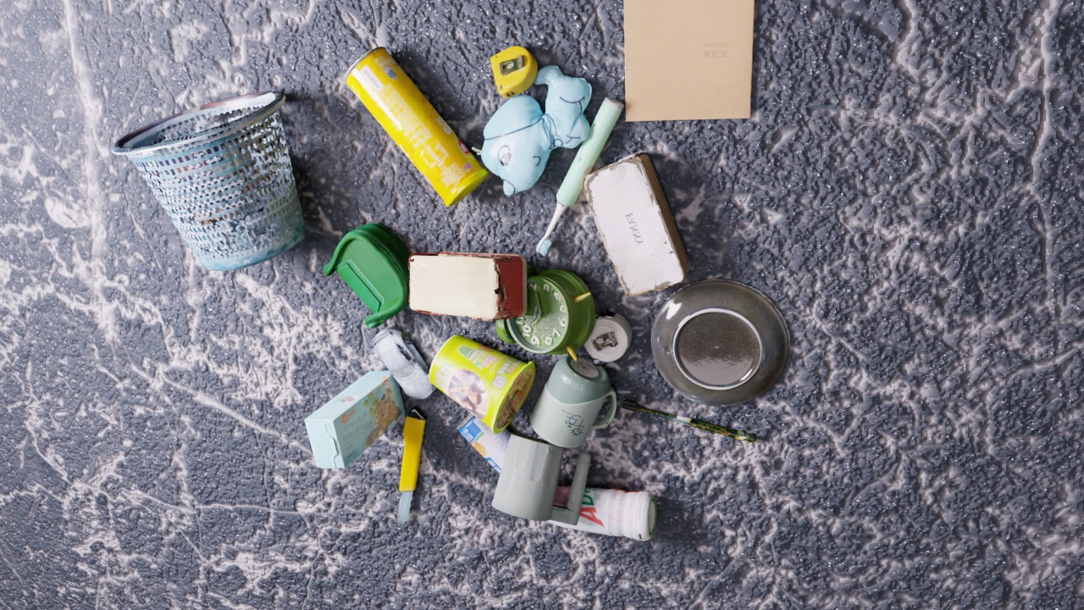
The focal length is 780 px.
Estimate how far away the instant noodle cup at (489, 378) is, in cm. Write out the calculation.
Opposite edges: (440, 349), (523, 404)
Physical size ~ 13.9 cm
Apparent size = sqrt((523 - 440)**2 + (404 - 349)**2) = 100 px
Depth = focal length * physical size / apparent size = 780 * 13.9 / 100 = 108.4 cm
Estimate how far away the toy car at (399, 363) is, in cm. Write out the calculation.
Opposite edges: (381, 330), (428, 397)
Physical size ~ 12.2 cm
Apparent size = sqrt((428 - 381)**2 + (397 - 330)**2) = 82 px
Depth = focal length * physical size / apparent size = 780 * 12.2 / 82 = 116.0 cm
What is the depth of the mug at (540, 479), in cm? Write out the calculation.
Opposite edges: (500, 472), (584, 493)
Physical size ~ 12.0 cm
Apparent size = sqrt((584 - 500)**2 + (493 - 472)**2) = 87 px
Depth = focal length * physical size / apparent size = 780 * 12.0 / 87 = 107.6 cm
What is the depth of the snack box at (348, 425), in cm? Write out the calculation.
Opposite edges: (312, 451), (399, 387)
Physical size ~ 15.8 cm
Apparent size = sqrt((399 - 312)**2 + (451 - 387)**2) = 108 px
Depth = focal length * physical size / apparent size = 780 * 15.8 / 108 = 114.1 cm
